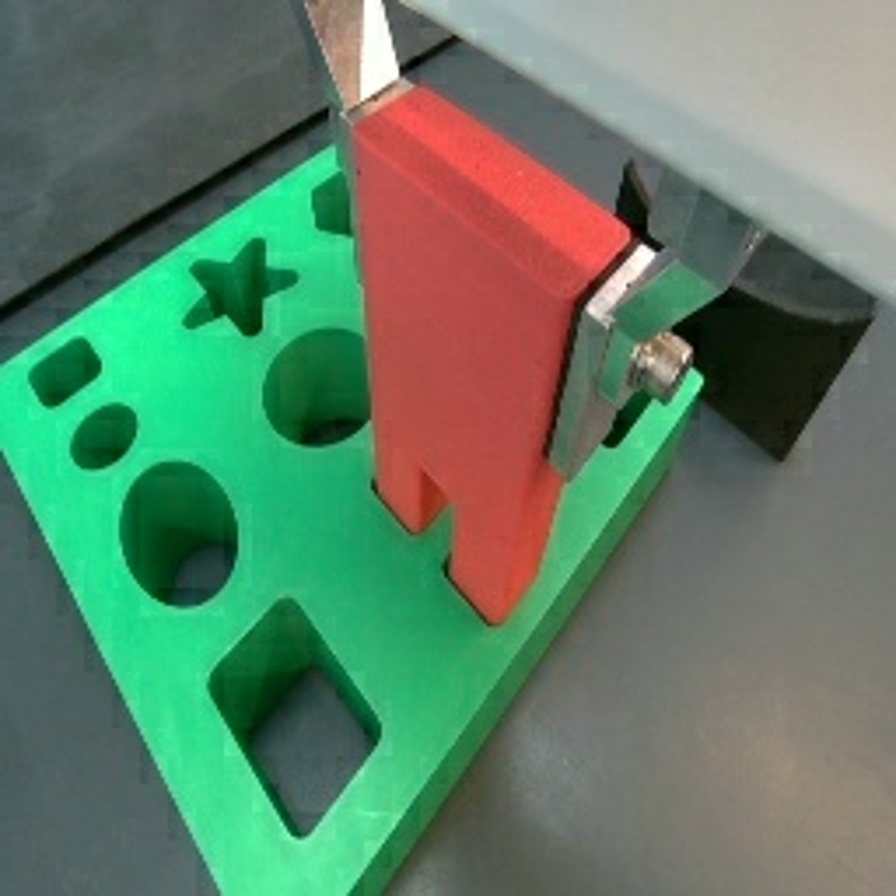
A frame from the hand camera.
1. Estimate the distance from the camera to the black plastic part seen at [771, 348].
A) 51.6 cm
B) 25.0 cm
B) 25.0 cm
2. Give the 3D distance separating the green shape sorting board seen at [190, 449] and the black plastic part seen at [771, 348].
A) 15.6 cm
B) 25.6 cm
B) 25.6 cm
